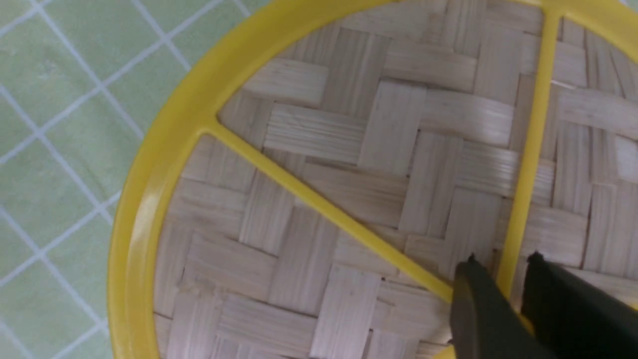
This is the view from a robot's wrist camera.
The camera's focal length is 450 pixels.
Prompt: Is the spot at pixel (356, 173) out past 78 millimeters from the camera?
A. No
B. Yes
Response: B. Yes

Prompt: How far from the camera would you say the spot at pixel (285, 268) is?
A. 176 millimeters
B. 63 millimeters
C. 88 millimeters
D. 125 millimeters
Response: A. 176 millimeters

Prompt: How far does the camera sit from the spot at pixel (254, 279)?
A. 325 millimeters
B. 176 millimeters
C. 601 millimeters
Response: B. 176 millimeters

Prompt: Estimate the distance that separates the spot at pixel (369, 176) and the spot at pixel (279, 305).
A. 61 millimeters
B. 14 millimeters
C. 30 millimeters
D. 7 millimeters
Response: A. 61 millimeters

